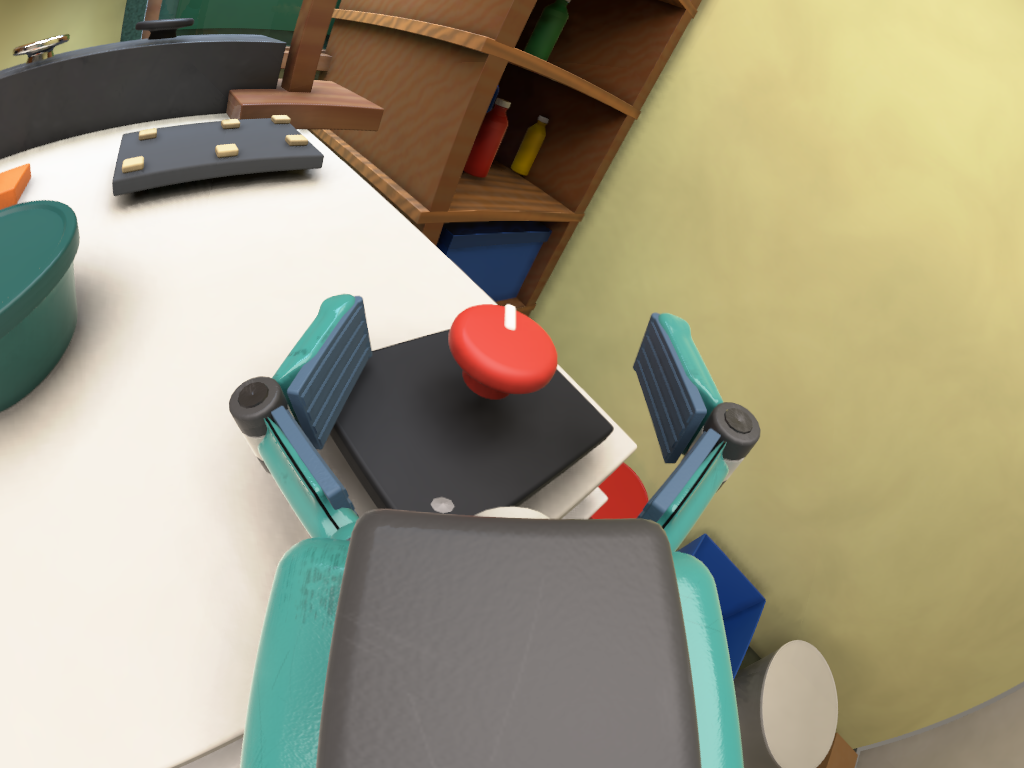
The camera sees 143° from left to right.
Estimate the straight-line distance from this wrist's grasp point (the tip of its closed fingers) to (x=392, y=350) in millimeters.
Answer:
44

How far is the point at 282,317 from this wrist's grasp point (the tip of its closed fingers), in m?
0.105

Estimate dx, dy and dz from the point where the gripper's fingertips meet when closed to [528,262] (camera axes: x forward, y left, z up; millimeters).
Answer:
(1116, -55, 362)

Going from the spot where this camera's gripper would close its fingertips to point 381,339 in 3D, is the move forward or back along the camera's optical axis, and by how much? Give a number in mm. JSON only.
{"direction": "forward", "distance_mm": 45}

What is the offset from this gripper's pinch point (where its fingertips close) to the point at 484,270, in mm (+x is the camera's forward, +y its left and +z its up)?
(992, 74, 301)

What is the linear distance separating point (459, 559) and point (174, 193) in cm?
31.2

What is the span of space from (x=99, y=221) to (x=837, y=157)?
1198 mm

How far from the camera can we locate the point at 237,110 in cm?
28.3

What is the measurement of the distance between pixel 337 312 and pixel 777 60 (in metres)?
1.157

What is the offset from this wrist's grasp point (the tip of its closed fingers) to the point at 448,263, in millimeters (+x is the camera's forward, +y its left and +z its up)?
(112, 36, 57)

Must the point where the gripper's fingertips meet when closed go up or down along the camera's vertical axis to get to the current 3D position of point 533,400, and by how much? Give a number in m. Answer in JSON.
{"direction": "down", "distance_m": 0.025}

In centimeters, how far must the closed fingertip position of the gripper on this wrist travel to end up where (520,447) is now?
4.2

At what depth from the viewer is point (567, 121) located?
3.348 feet

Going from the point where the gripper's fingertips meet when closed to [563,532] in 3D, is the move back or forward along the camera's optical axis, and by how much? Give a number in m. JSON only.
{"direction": "back", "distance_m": 0.099}

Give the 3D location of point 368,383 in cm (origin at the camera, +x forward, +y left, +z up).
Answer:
(13.4, 4.9, 0.0)

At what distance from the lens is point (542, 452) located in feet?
0.474

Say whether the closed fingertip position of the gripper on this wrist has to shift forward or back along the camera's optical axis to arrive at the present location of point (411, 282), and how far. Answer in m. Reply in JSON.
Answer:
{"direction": "forward", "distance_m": 0.084}

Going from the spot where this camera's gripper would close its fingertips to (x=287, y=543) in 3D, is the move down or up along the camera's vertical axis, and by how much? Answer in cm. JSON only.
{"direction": "down", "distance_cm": 6.7}

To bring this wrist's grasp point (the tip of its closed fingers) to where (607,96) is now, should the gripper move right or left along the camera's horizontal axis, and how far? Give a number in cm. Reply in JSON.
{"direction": "right", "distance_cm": 23.2}

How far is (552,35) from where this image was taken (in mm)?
832
